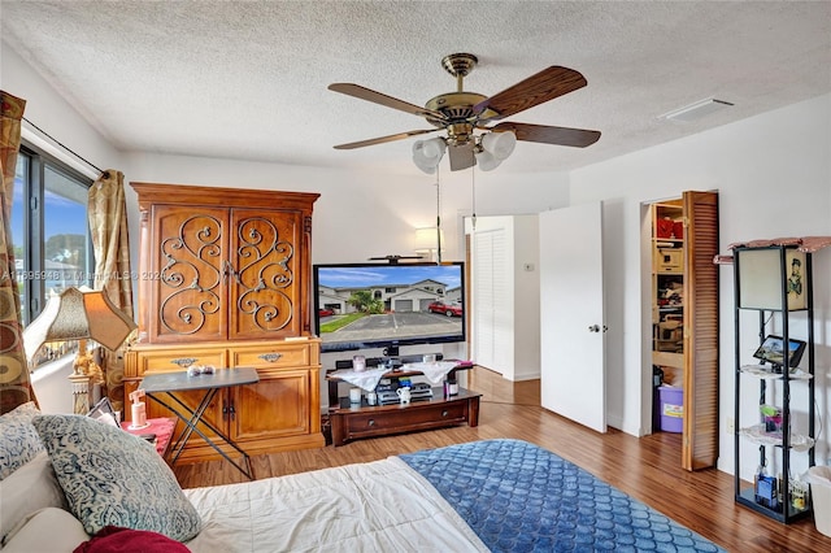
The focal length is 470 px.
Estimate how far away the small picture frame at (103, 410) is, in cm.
229.1
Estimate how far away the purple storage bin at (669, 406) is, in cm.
397.9
